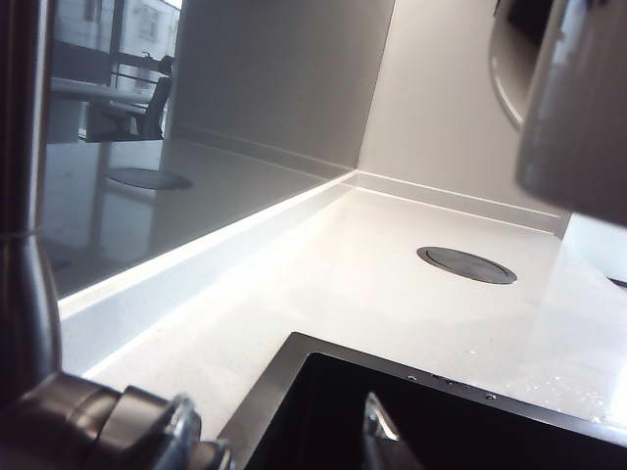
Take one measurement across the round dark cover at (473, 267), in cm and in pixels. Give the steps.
Physical size ≈ 16.5 cm
Edge pixels: (418, 250), (515, 280)
Size in pixels = √((515 - 418)² + (280 - 250)²) = 102 px
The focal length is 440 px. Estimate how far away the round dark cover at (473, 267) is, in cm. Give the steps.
Depth = focal length × physical size / size in pixels = 440 × 16.5 / 102 = 71.2 cm
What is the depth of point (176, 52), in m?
0.370
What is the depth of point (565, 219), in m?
1.201
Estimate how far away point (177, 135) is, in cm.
40.2
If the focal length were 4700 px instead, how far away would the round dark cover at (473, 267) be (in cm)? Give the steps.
Depth = focal length × physical size / size in pixels = 4700 × 16.5 / 102 = 760.3 cm
